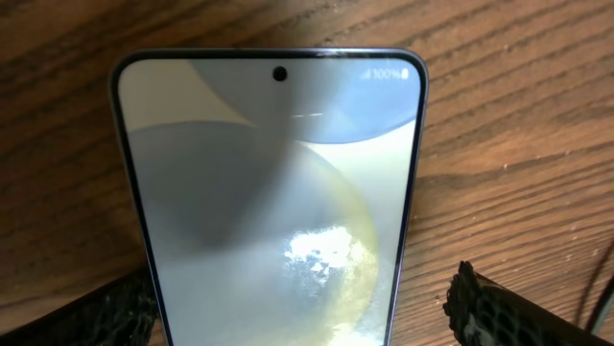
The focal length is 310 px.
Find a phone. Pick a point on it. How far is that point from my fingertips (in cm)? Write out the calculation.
Where the fingertips would meet: at (304, 284), depth: about 9.5 cm
Phone: at (270, 134), depth: about 7.8 cm
Forward = object depth - fingertip depth = 7.8 - 9.5 = -1.7 cm
Right of the fingertips: about -0.8 cm
Down from the fingertips: about -4.4 cm
Straight-line distance = sqrt(forward^2 + right^2 + down^2) = sqrt((-1.7)^2 + (-0.8)^2 + (-4.4)^2) = 4.8 cm
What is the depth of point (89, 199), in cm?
8.4
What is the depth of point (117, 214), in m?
0.09
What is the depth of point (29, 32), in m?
0.07
